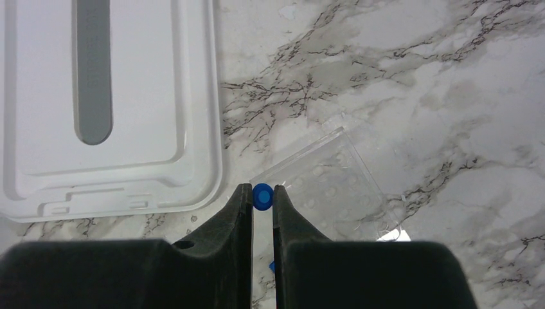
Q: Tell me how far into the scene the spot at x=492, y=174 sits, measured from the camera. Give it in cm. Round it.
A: roughly 21 centimetres
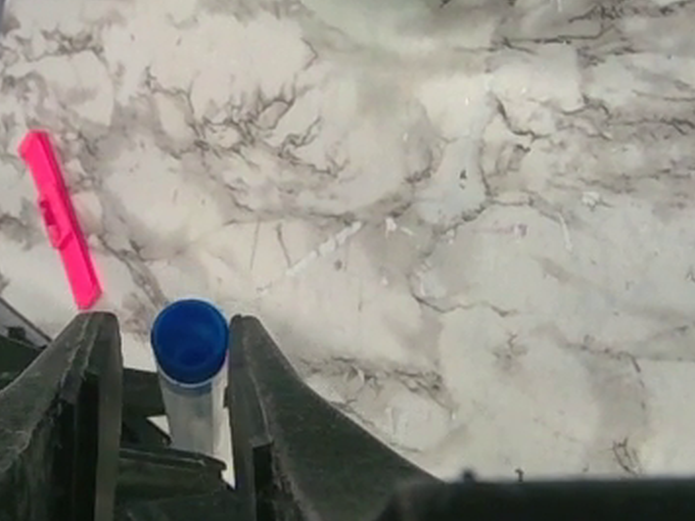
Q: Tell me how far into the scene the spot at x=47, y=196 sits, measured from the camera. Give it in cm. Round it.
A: roughly 63 centimetres
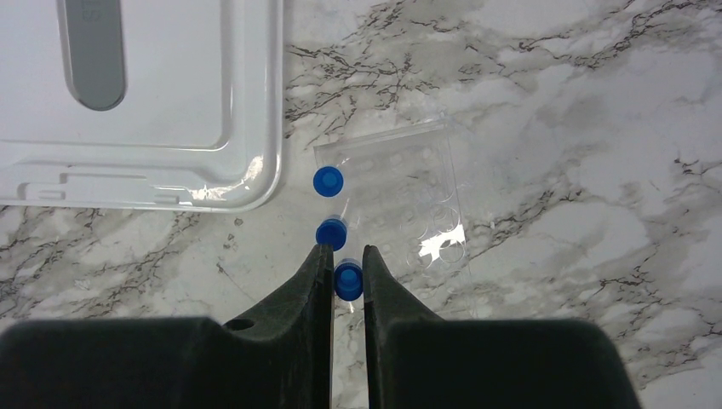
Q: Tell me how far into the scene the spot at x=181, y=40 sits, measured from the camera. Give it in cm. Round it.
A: roughly 21 centimetres
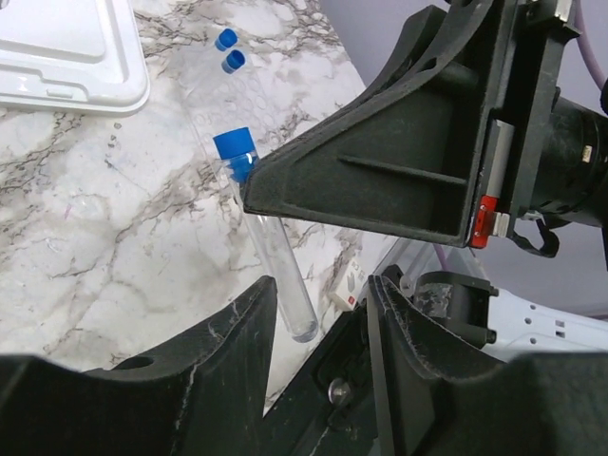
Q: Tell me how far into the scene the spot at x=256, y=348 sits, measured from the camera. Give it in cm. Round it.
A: roughly 11 centimetres
